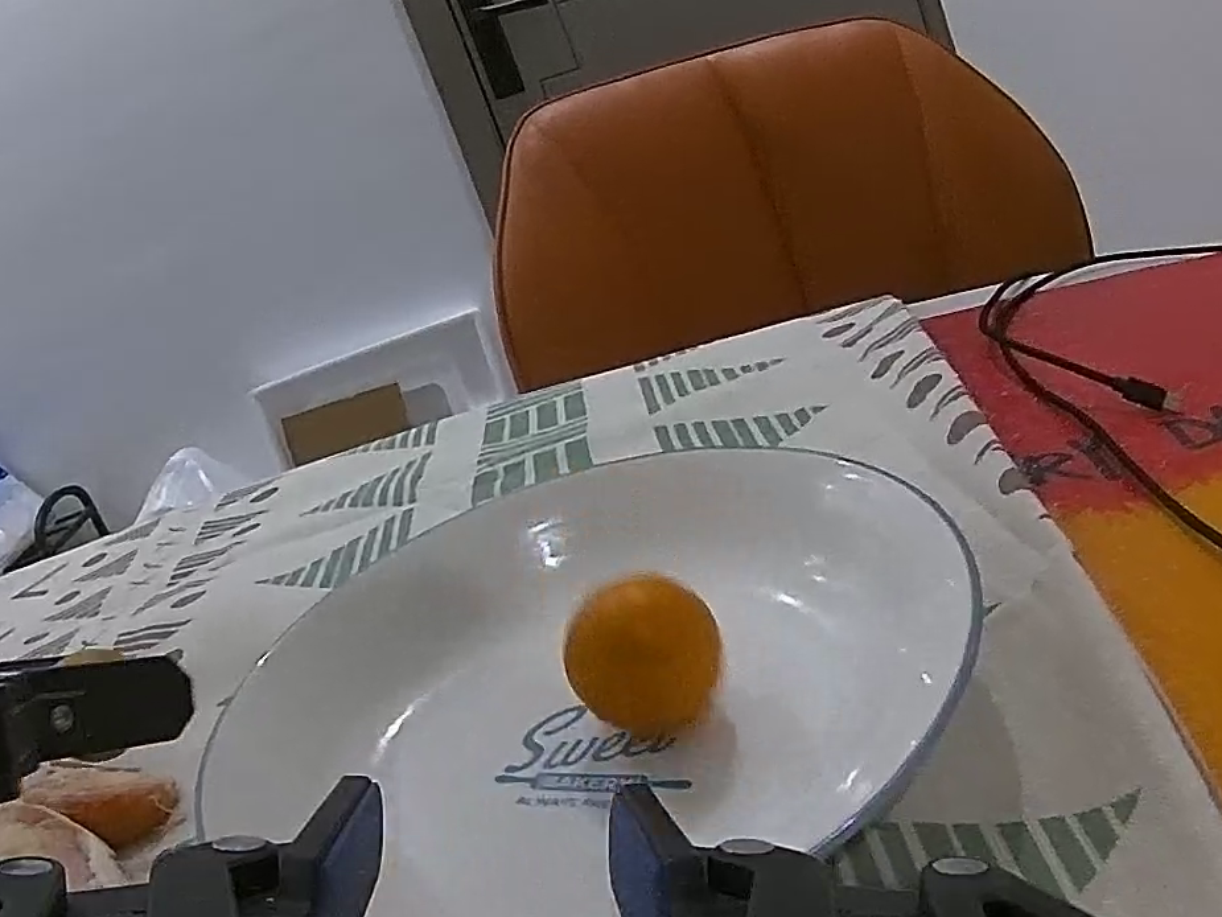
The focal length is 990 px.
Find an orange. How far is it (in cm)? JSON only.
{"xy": [644, 650], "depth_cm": 24.0}
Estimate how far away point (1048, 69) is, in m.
1.113
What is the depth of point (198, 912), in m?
0.080
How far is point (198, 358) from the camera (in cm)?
185.9
